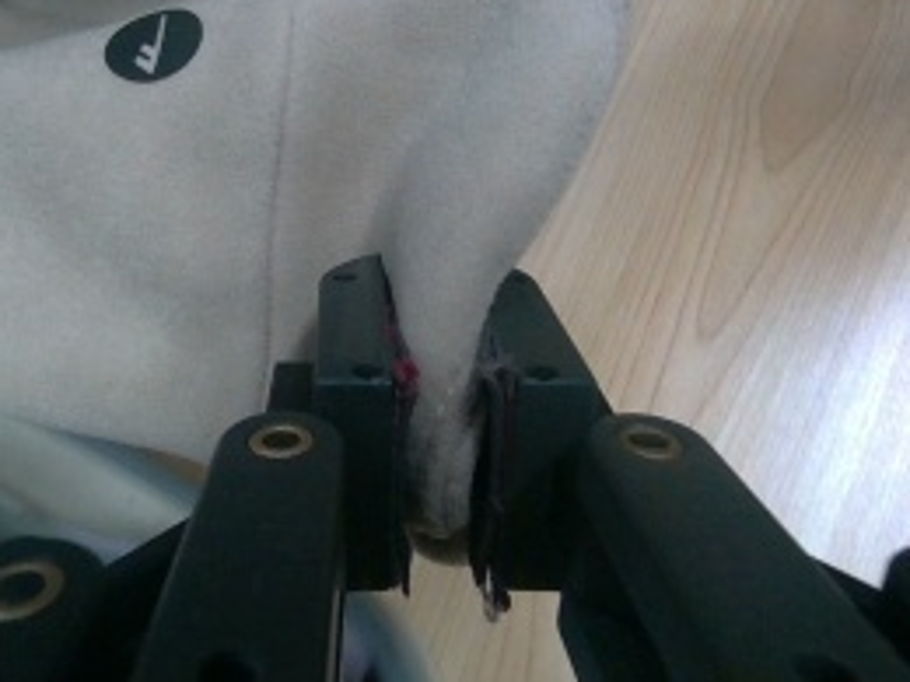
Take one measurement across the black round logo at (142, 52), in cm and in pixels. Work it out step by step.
Physical span: about 1.5 cm
Endpoints: (110, 68), (201, 23)
Apparent span = sqrt((201 - 110)^2 + (68 - 23)^2) = 102 px
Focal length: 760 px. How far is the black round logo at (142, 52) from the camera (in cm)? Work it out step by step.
Distance from the camera = focal length * physical span / apparent span = 760 * 1.5 / 102 = 11.2 cm
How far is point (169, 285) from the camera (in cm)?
11.2
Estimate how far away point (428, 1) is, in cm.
10.1
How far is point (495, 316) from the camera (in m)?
0.090
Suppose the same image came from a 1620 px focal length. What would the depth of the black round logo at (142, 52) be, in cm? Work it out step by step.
Distance from the camera = focal length * physical span / apparent span = 1620 * 1.5 / 102 = 23.8 cm
